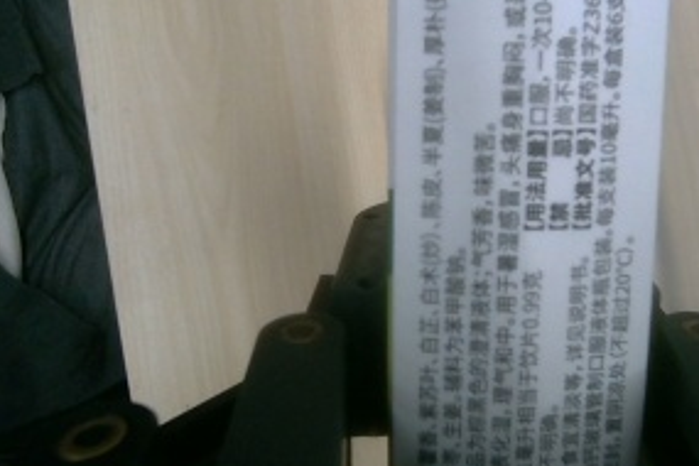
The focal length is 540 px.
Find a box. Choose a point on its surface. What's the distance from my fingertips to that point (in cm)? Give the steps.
Where the fingertips would meet: pixel (463, 239), depth: about 11.2 cm
Box: pixel (530, 197), depth: about 6.4 cm
Forward = object depth - fingertip depth = 6.4 - 11.2 = -4.8 cm
Right of the fingertips: about 0.4 cm
Down from the fingertips: about -0.8 cm
Total distance = sqrt(forward^2 + right^2 + down^2) = sqrt((-4.8)^2 + 0.4^2 + (-0.8)^2) = 4.9 cm
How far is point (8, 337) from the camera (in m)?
0.36
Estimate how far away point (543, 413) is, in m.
0.07
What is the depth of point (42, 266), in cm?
38.2
